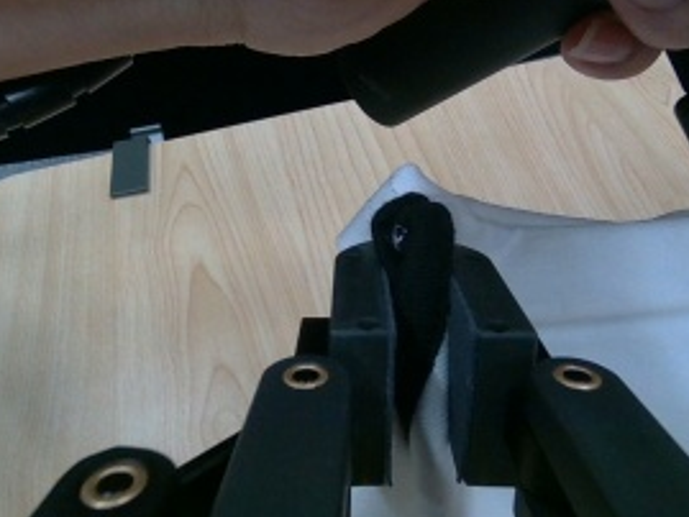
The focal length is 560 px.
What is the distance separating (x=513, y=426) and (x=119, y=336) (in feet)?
0.729

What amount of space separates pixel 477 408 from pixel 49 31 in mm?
82

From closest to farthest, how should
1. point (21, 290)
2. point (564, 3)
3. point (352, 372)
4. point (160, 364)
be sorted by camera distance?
point (352, 372) < point (564, 3) < point (160, 364) < point (21, 290)

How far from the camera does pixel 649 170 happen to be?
296 millimetres

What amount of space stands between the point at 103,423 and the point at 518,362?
0.210 metres

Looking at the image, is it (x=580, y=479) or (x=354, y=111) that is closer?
(x=580, y=479)

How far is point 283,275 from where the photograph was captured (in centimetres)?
27.2

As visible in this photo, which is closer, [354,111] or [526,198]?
[526,198]

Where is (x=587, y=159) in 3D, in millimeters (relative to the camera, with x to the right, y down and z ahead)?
(135, -55, 303)

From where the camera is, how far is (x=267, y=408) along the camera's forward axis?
0.064m

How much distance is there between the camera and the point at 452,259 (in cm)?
9.3

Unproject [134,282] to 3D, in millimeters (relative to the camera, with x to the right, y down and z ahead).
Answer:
(-103, 12, 275)

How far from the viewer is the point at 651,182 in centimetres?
29.1

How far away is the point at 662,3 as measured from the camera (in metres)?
0.082

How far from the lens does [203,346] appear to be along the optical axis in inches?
9.92

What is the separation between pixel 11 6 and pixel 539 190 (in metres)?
0.262

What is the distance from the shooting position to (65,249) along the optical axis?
291mm

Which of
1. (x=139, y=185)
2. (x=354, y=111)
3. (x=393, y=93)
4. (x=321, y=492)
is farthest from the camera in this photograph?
(x=354, y=111)

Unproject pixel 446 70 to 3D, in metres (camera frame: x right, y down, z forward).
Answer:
(0.021, -0.038, 0.111)

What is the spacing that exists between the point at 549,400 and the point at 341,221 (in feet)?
0.748

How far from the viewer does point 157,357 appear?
250mm

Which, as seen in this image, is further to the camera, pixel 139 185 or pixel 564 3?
pixel 139 185

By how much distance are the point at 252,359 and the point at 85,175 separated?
160mm
